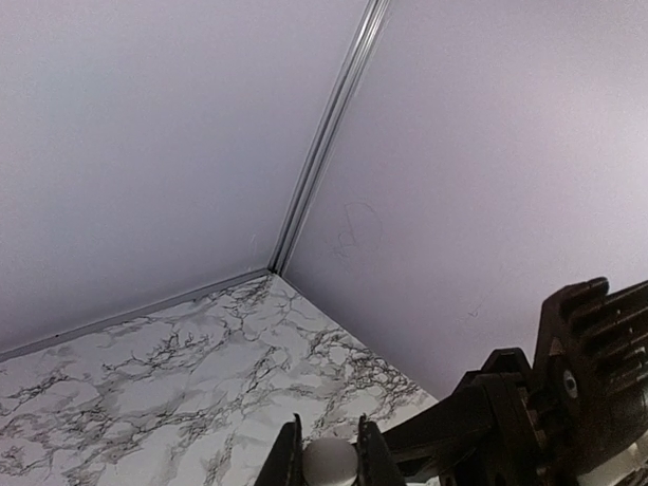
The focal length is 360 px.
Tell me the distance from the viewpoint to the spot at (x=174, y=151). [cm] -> 50.7
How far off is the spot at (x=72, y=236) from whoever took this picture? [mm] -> 429
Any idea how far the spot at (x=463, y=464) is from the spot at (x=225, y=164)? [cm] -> 58.4
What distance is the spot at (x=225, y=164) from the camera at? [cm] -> 60.5
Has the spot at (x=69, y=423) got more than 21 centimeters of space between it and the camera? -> Yes
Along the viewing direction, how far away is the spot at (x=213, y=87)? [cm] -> 49.5
